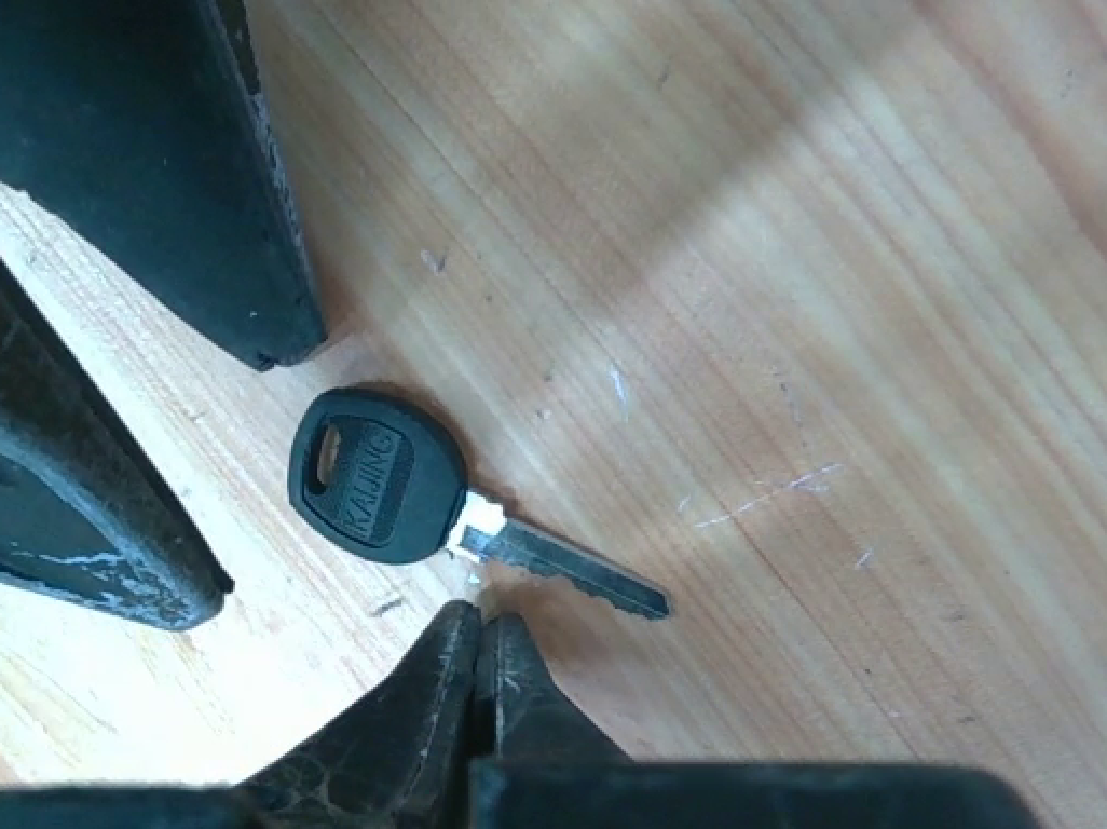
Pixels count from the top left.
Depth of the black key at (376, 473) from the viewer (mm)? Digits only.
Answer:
145
